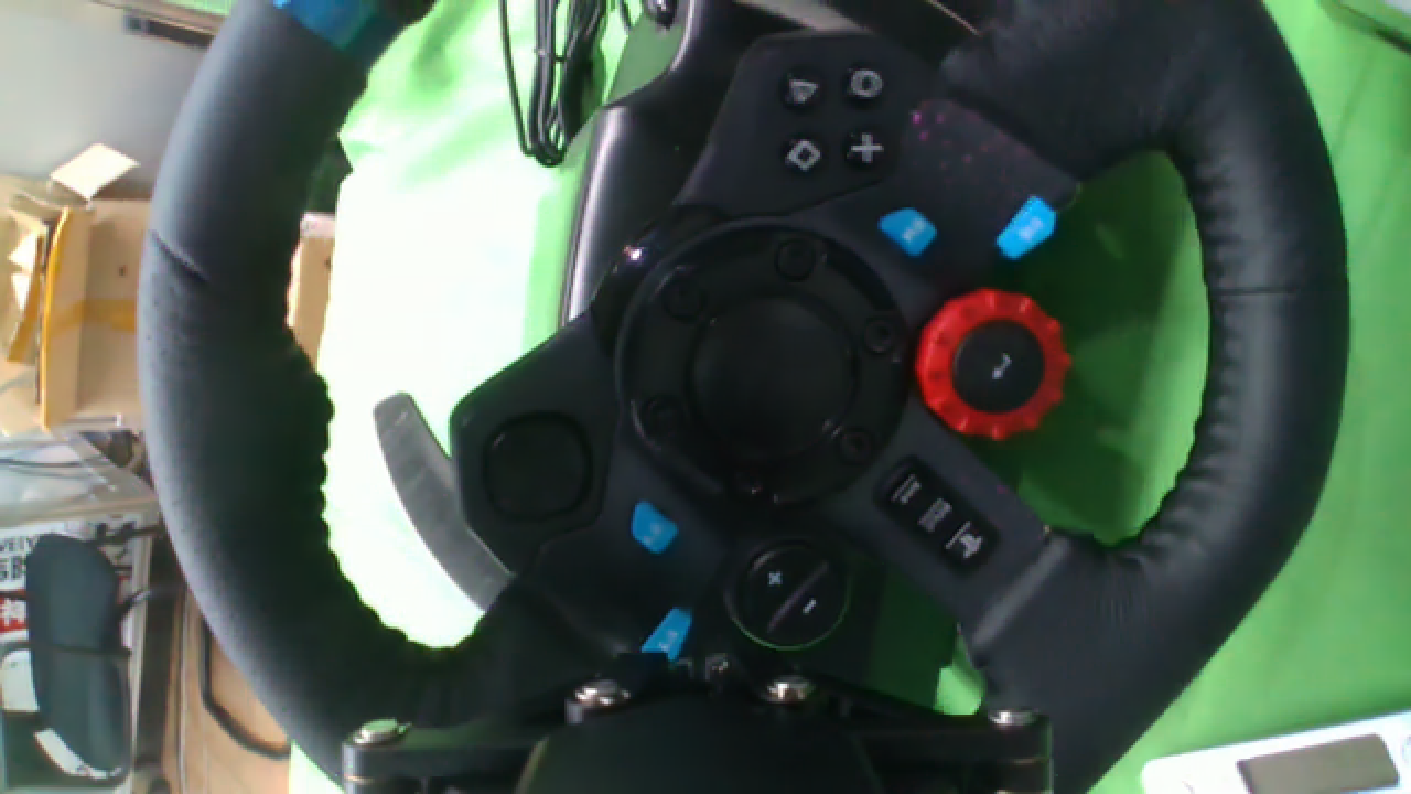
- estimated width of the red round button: 37 millimeters
